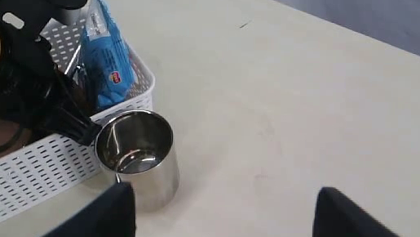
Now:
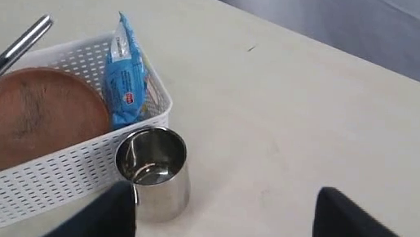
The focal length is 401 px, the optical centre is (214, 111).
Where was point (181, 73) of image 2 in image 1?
[169, 53]
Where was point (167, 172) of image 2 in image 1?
[153, 158]
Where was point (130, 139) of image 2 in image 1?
[111, 125]
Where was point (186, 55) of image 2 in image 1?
[174, 33]
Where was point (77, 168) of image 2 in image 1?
[59, 159]
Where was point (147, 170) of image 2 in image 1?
[131, 157]
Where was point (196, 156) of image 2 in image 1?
[185, 140]
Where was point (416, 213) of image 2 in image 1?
[419, 196]
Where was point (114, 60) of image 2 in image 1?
[91, 38]
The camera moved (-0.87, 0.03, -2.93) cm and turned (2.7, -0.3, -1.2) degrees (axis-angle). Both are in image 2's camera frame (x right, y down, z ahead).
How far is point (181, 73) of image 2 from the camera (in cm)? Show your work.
In image 1: (169, 53)
Lens distortion: small
With the camera's turn undone = (169, 53) rotated by (-2.7, 0.3, 1.2) degrees = (172, 71)
Disparity in x = 172 - 181 = -9 px, too small to triangulate
Depth ≈ 55.8 cm
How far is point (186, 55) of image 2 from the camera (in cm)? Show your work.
In image 1: (174, 33)
Lens distortion: small
With the camera's turn undone = (174, 33) rotated by (-2.7, 0.3, 1.2) degrees = (178, 52)
Disparity in x = 178 - 186 = -8 px, too small to triangulate
Depth ≈ 58.3 cm
